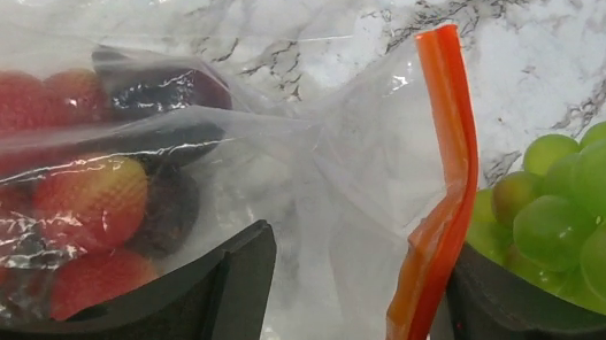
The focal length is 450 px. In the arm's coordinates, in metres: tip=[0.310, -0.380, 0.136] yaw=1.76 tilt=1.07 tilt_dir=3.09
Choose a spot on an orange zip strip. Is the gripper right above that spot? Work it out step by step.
Orange zip strip: at (415, 321)
Where the gripper would land: (269, 233)
Error right in the picture ~ 0.004 m
Error up in the picture ~ -0.024 m
Picture right, in the arm's axes = (cos(yaw), sin(yaw)) = (cos(1.76), sin(1.76)) = (-0.188, 0.982)
Picture up, in the arm's axes = (-sin(yaw), cos(yaw)) = (-0.982, -0.188)
Move = error right * picture right + error up * picture up = 0.004 * (-0.188, 0.982) + (-0.024) * (-0.982, -0.188) = (0.023, 0.008) m
New position = tip + move = (0.310, -0.380) + (0.023, 0.008) = (0.333, -0.372) m
Distance to move = sqrt(0.023**2 + 0.008**2) = 0.024 m
Lined up (within 0.02 m)? 0.024 >= 0.02, so no
